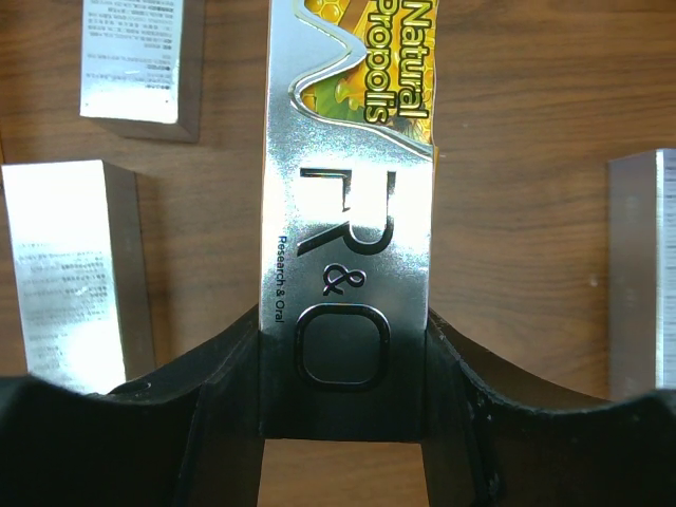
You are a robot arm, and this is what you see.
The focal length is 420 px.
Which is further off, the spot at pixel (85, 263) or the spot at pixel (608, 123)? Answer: The spot at pixel (608, 123).
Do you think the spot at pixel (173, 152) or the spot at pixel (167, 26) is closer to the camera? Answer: The spot at pixel (167, 26).
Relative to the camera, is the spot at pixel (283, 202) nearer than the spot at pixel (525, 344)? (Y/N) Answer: Y.
